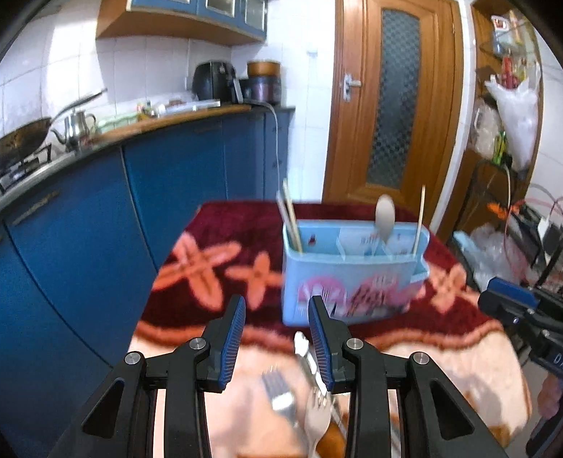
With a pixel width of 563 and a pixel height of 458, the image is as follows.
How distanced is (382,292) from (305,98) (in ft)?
4.830

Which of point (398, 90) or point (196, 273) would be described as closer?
point (196, 273)

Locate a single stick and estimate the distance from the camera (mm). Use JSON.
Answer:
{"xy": [420, 220], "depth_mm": 258}

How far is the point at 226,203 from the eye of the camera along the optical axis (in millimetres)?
517

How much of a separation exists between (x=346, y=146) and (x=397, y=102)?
1.546 ft

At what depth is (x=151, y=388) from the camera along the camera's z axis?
0.184 ft

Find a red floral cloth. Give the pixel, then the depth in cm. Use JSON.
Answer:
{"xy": [219, 249], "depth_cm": 37.4}

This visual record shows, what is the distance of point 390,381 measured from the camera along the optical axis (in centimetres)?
6.1

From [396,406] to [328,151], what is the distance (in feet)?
4.842

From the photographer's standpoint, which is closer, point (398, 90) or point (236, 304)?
point (236, 304)

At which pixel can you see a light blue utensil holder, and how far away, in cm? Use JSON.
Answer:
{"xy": [352, 274], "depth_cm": 21.3}

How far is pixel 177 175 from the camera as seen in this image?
0.691 metres

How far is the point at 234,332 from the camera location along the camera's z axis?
0.089 meters

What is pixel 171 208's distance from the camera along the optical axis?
0.706 m

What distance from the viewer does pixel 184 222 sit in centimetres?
79.4

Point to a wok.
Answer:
(16, 140)

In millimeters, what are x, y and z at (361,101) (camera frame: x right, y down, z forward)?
(488, -791, 1147)

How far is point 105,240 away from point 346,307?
2.021ft

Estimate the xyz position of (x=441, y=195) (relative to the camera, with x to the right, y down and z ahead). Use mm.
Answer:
(1116, -254, 1261)

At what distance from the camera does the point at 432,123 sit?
3.480ft

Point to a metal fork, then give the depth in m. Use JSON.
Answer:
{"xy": [278, 390], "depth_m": 0.186}

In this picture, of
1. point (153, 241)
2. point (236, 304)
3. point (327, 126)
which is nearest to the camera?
point (236, 304)

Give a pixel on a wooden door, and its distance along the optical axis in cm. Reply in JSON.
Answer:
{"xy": [396, 101], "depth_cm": 108.4}
